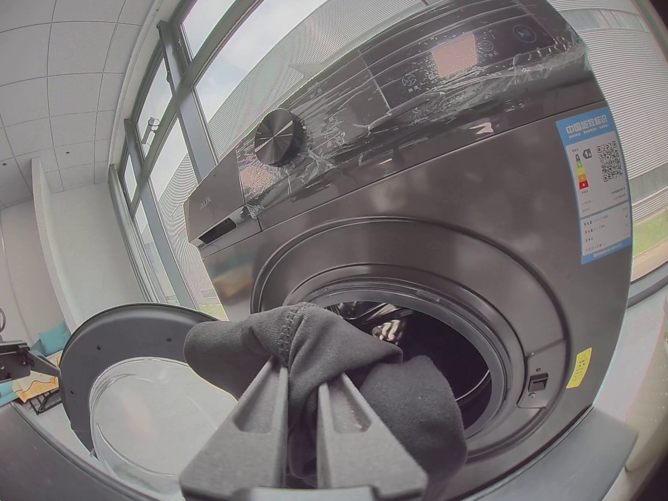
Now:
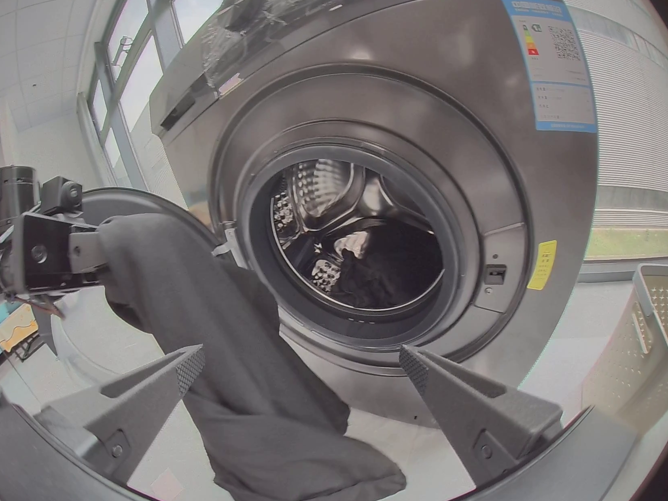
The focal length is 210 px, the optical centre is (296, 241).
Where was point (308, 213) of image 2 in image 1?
[344, 304]
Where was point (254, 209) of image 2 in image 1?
hidden
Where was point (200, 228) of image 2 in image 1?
hidden
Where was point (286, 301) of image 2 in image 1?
hidden
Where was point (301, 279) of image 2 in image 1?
hidden
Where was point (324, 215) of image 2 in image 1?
[360, 305]
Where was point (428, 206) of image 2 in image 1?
[478, 340]
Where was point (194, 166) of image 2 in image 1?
[235, 283]
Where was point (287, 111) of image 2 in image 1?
[337, 253]
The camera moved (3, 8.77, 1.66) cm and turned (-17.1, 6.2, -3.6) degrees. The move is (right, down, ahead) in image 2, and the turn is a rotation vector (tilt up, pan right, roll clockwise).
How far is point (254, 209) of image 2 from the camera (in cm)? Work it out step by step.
In image 1: hidden, so can't triangulate
Depth ≈ 31.4 cm
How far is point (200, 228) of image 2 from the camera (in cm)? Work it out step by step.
In image 1: hidden, so can't triangulate
Depth ≈ 33.8 cm
